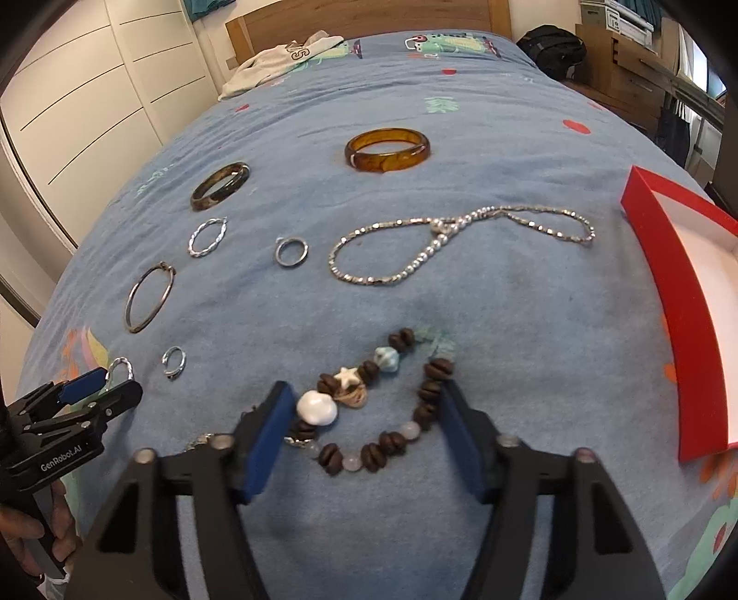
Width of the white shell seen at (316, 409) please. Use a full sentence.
The white shell seen at (316, 409) has a width of 1.7 centimeters.
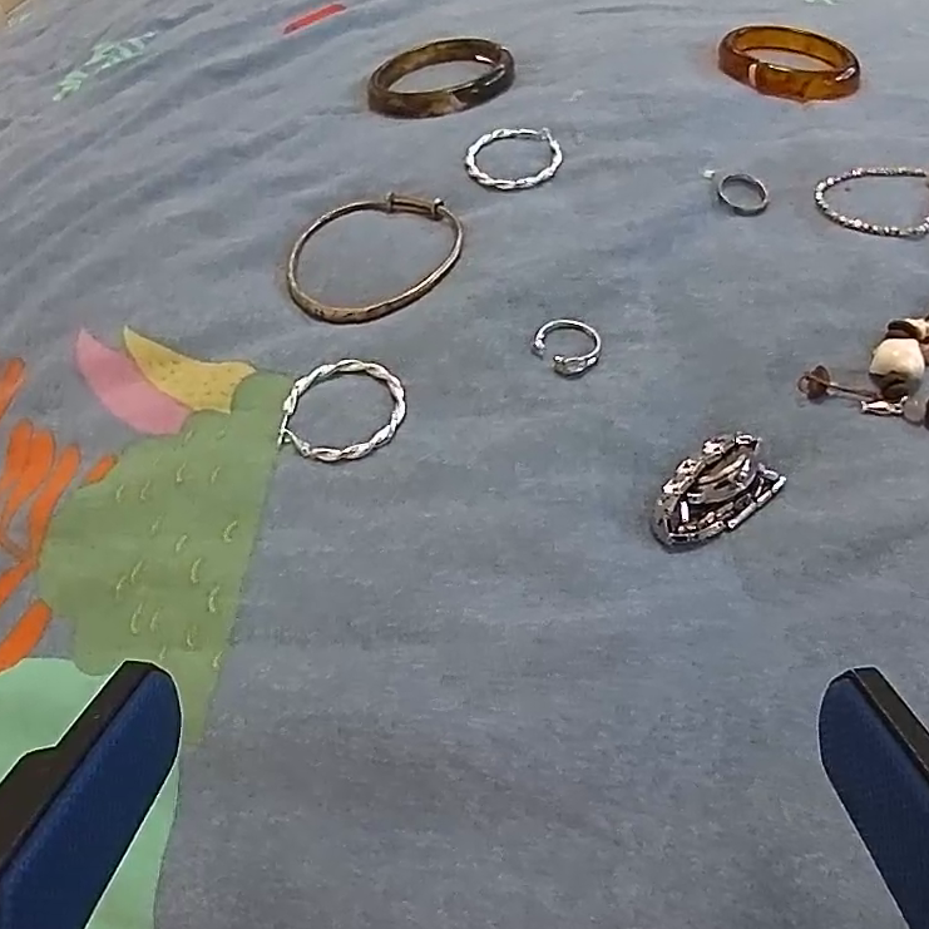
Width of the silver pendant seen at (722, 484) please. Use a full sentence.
The silver pendant seen at (722, 484) has a width of 2.4 centimeters.
